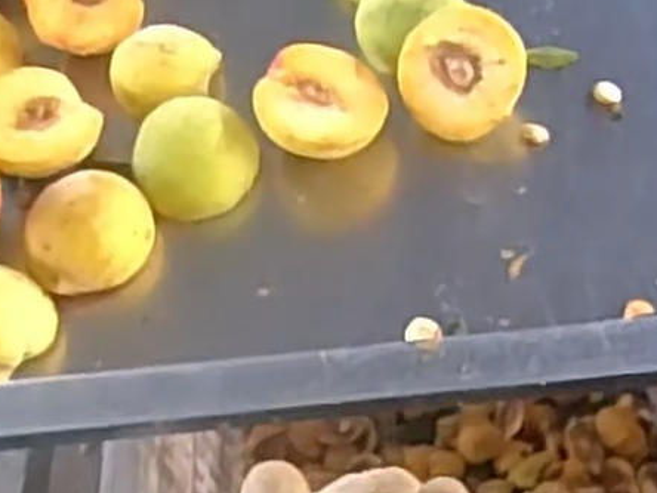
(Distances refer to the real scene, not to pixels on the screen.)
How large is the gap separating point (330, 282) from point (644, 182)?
15.4 centimetres

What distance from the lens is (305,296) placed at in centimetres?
50.8

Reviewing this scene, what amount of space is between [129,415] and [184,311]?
0.09m

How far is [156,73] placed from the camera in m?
0.57

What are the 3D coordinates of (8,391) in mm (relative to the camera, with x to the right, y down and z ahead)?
(-121, 55, 445)

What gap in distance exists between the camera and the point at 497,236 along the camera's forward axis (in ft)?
1.68

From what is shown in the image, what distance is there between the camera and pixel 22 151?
0.54 meters

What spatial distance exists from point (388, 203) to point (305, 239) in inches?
1.72

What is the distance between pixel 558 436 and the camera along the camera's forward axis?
2.700 feet

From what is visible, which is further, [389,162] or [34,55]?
[34,55]

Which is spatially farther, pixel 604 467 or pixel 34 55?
pixel 604 467

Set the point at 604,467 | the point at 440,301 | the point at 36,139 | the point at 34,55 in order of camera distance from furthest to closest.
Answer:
the point at 604,467 > the point at 34,55 > the point at 36,139 > the point at 440,301

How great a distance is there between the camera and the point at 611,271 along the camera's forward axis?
0.49m

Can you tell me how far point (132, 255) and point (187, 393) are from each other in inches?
4.48

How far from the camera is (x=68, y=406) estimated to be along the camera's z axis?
438 millimetres

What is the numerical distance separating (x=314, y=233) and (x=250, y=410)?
0.13 meters

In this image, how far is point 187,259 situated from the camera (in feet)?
1.74

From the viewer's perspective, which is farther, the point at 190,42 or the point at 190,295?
the point at 190,42

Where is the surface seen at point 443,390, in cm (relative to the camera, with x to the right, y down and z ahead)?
(4.2, 5.3, 41.6)

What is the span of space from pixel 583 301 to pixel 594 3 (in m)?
0.18

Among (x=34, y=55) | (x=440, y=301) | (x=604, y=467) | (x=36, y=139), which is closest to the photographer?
(x=440, y=301)

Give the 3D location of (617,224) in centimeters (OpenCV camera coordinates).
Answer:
(13.3, -1.0, 50.6)

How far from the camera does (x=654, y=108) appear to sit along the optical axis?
1.765ft
